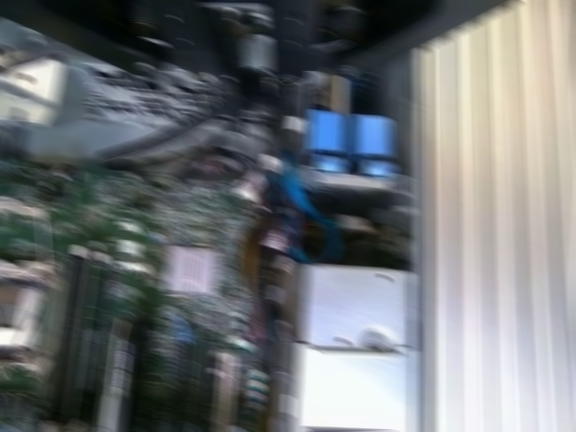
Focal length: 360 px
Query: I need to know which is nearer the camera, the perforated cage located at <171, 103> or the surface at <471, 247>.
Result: the perforated cage located at <171, 103>
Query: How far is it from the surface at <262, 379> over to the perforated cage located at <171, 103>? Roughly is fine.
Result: about 265 millimetres
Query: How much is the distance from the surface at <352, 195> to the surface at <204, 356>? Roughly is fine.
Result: about 196 millimetres
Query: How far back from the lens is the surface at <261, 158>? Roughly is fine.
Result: about 368 millimetres
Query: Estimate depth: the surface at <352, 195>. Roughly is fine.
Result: about 244 millimetres
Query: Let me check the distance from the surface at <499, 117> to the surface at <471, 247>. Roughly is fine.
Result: about 158 millimetres
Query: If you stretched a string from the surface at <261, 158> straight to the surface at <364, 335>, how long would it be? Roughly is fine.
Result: about 222 millimetres
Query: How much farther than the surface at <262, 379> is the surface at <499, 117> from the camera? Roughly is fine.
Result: about 95 millimetres
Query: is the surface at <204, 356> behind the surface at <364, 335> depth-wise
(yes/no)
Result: yes
